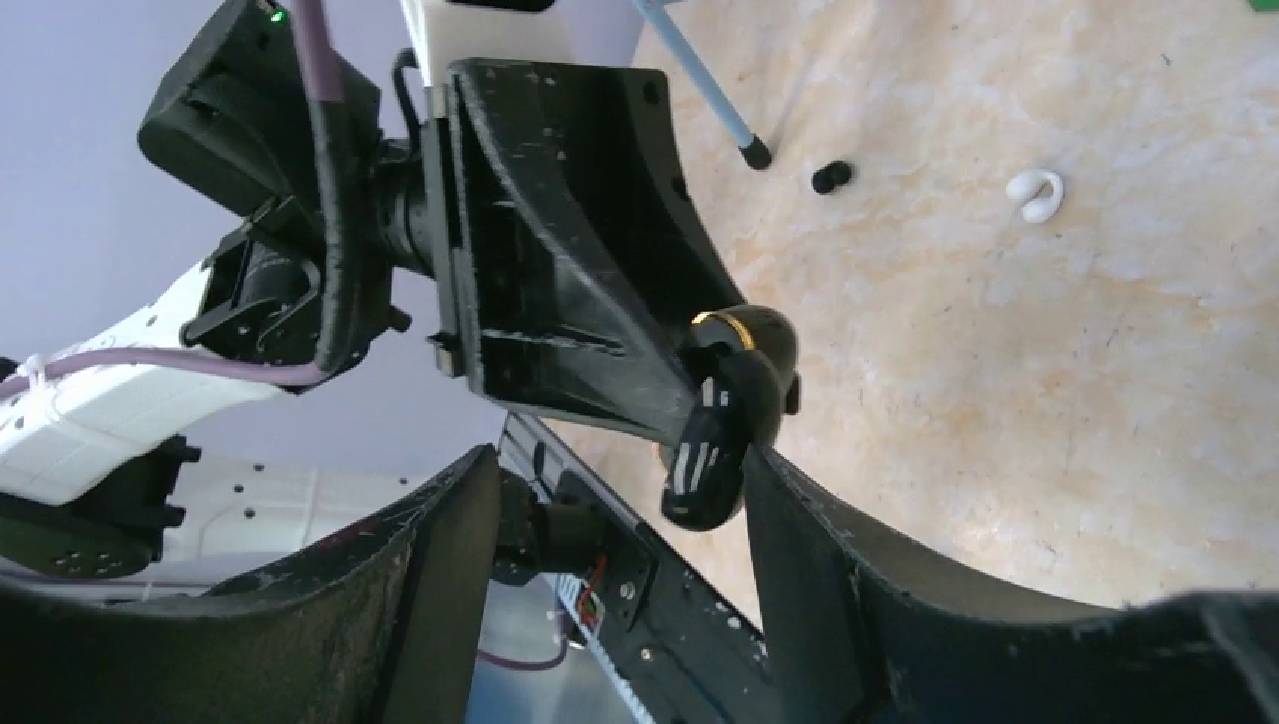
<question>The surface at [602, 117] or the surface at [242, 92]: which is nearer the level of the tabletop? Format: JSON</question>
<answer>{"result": "surface at [602, 117]"}</answer>
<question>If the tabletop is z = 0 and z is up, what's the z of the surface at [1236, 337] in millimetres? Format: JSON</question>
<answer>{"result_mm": 0}</answer>
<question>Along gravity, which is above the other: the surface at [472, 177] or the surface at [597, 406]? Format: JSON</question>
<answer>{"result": "surface at [472, 177]"}</answer>
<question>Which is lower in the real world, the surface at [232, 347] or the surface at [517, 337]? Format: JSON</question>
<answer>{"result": "surface at [517, 337]"}</answer>
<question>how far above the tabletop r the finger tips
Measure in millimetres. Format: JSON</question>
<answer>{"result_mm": 243}</answer>
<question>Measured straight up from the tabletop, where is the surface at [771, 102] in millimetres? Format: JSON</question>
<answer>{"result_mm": 0}</answer>
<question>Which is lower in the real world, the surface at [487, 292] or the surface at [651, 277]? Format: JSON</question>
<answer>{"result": "surface at [651, 277]"}</answer>
